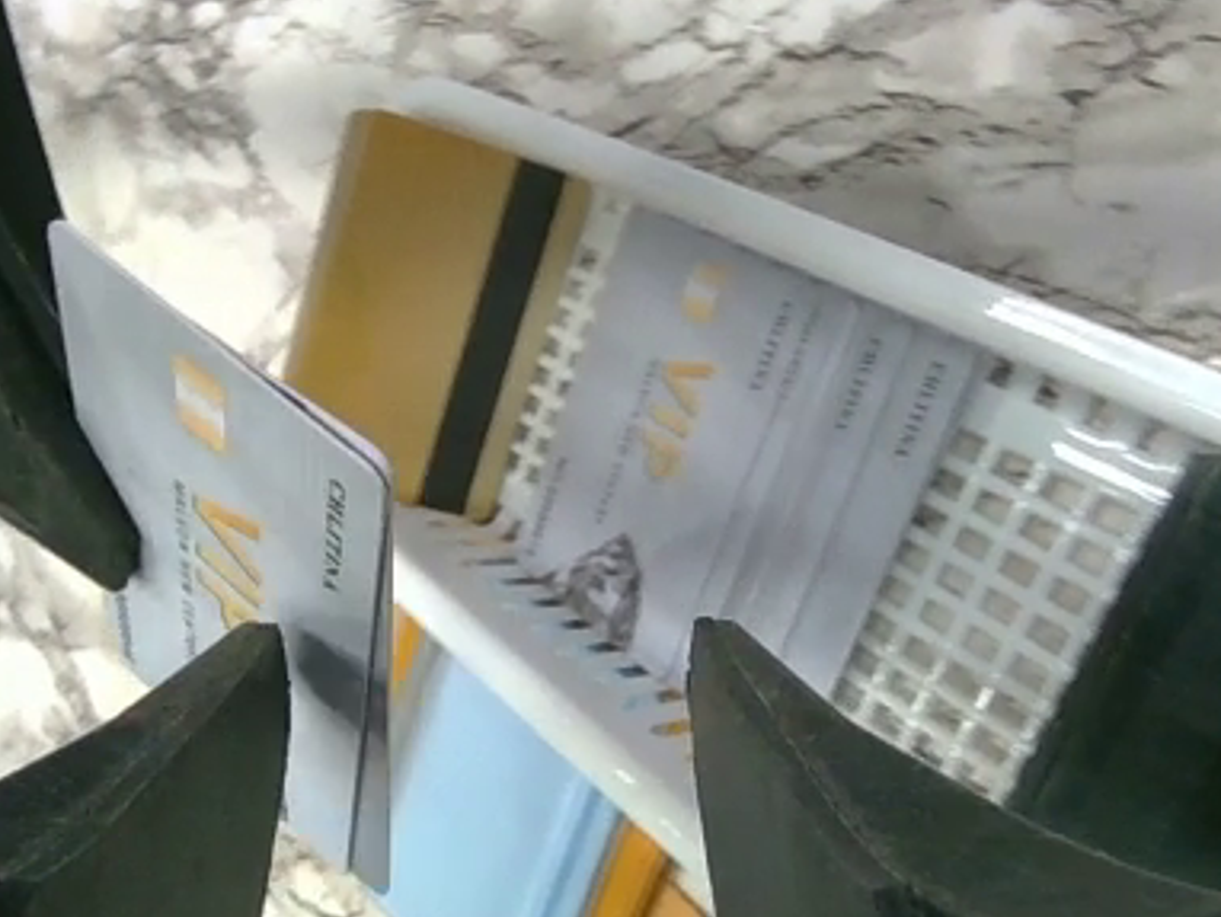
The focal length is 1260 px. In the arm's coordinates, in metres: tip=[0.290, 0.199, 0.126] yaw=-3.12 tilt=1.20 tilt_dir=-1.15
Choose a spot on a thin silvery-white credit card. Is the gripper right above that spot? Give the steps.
Thin silvery-white credit card: pixel (260, 506)
Spot straight below the gripper: (484, 648)
Gap right in the picture ≈ -0.009 m
Gap up in the picture ≈ 0.015 m
Picture right, in the arm's axes = (cos(yaw), sin(yaw)) = (cos(-3.12), sin(-3.12)) = (-1.000, -0.022)
Picture up, in the arm's axes = (-sin(yaw), cos(yaw)) = (0.022, -1.000)
Move = gap right × picture right + gap up × picture up = -0.009 × (-1.000, -0.022) + 0.015 × (0.022, -1.000) = (0.009, -0.015) m
Goal = tip + move = (0.290, 0.199) + (0.009, -0.015) = (0.299, 0.184) m
Length of the move = √(0.009² + (-0.015)²) = 0.017 m
Lined up (within 0.02 m)? 0.017 < 0.02, so yes
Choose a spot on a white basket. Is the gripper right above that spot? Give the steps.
White basket: pixel (1072, 445)
Spot straight below the gripper: (484, 648)
Gap right in the picture ≈ 0.028 m
Gap up in the picture ≈ 0.034 m
Picture right, in the arm's axes = (cos(yaw), sin(yaw)) = (cos(-3.12), sin(-3.12)) = (-1.000, -0.022)
Picture up, in the arm's axes = (-sin(yaw), cos(yaw)) = (0.022, -1.000)
Move = gap right × picture right + gap up × picture up = 0.028 × (-1.000, -0.022) + 0.034 × (0.022, -1.000) = (-0.027, -0.035) m
Goal = tip + move = (0.290, 0.199) + (-0.027, -0.035) = (0.263, 0.164) m
Length of the move = √((-0.027)² + (-0.035)²) = 0.044 m
Lined up (within 0.02 m)? 0.044 ≥ 0.02, so no
